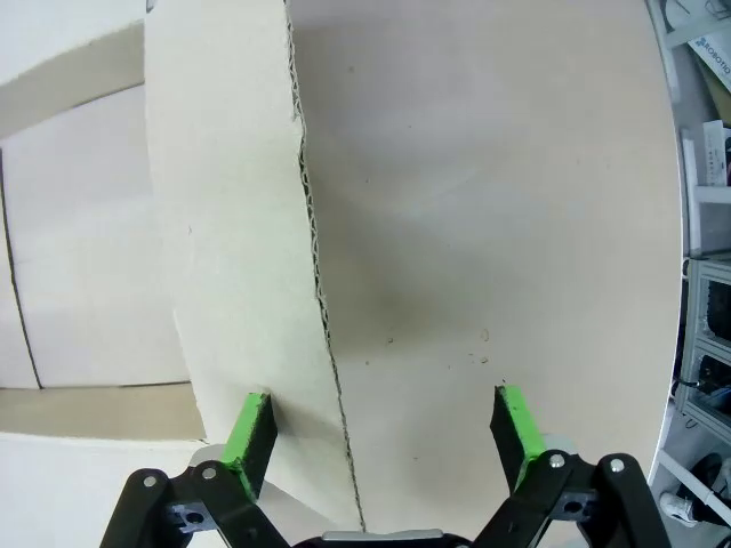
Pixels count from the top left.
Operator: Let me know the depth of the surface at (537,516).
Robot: Approx. 77 mm
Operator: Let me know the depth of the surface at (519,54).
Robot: Approx. 276 mm
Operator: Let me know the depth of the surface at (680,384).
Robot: Approx. 1219 mm
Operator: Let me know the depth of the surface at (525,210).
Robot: Approx. 300 mm
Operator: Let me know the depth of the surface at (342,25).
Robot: Approx. 267 mm
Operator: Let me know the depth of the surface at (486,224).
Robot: Approx. 301 mm
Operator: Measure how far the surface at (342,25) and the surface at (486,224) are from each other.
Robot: Approx. 187 mm
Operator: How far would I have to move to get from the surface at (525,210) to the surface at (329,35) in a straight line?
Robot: Approx. 201 mm
